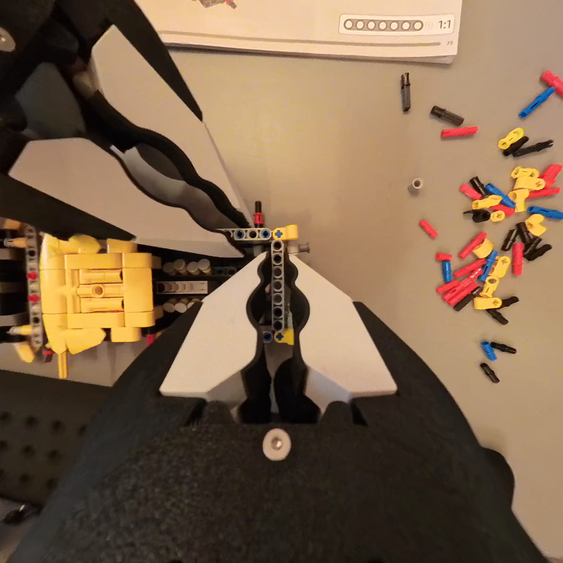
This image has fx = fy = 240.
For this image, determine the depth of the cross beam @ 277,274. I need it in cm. About 14.5 cm from the camera.
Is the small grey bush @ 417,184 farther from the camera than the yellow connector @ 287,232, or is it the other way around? Farther: the small grey bush
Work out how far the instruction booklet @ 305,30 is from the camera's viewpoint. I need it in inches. Its depth is about 6.8 in.
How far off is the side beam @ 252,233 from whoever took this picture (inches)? About 6.0 in.
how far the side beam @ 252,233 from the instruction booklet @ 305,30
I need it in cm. About 15.9 cm, straight-line.
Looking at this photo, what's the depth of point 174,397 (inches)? Approximately 2.5 in.
